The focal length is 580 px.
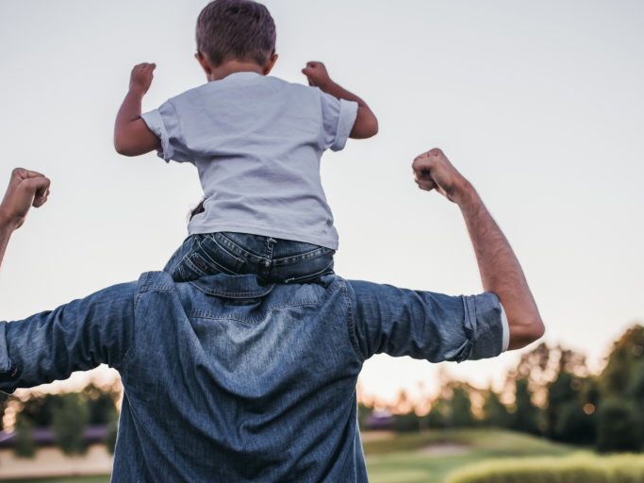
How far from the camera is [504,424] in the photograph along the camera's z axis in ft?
162

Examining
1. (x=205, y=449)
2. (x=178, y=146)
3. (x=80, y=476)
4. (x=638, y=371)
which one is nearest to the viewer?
(x=205, y=449)

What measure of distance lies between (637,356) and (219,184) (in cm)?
4663

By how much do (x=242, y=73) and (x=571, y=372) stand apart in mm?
57123

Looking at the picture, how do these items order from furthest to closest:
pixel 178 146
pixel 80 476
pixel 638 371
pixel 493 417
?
pixel 493 417
pixel 80 476
pixel 638 371
pixel 178 146

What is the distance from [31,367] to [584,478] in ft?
90.2

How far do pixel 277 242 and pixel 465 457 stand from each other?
140 ft

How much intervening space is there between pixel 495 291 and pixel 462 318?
0.50ft

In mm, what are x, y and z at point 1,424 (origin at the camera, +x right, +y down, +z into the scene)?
(-23264, 13239, 41861)

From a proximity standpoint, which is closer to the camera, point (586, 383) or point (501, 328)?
point (501, 328)

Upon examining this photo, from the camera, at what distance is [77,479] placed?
1642 inches

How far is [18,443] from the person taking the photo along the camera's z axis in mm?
40843

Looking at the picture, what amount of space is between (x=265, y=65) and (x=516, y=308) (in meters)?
1.15

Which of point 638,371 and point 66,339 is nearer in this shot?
point 66,339

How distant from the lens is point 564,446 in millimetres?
41754

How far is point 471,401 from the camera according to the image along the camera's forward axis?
186 ft

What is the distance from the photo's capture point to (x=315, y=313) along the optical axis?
155 cm

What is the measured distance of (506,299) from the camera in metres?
1.62

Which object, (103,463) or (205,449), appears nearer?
(205,449)

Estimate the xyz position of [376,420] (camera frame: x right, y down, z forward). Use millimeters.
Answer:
(5488, 17940, 58198)

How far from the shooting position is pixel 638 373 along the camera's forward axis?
3558 cm

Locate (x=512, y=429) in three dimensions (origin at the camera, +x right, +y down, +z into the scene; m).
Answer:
(16.08, 15.88, 49.03)

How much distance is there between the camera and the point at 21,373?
143cm
